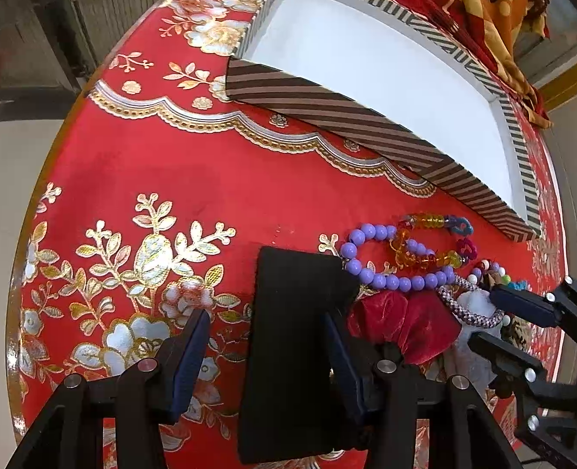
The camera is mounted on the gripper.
Operator: Is distance camera to point 90,201 smaller than 3.1in?
Robot: No.
Operator: Distance from camera: which is greater, point 224,372 or point 402,258?
Robot: Point 402,258.
Operator: Please compare point 404,447 and point 480,351 and say which is nearer to the camera.
Robot: Point 404,447.
Operator: What's the depth of point 80,157 in this frame? Roughly is fine.
Robot: 4in.
Operator: Along the viewing direction, how far away is point 293,151? Roughly is fine.
Robot: 6in.
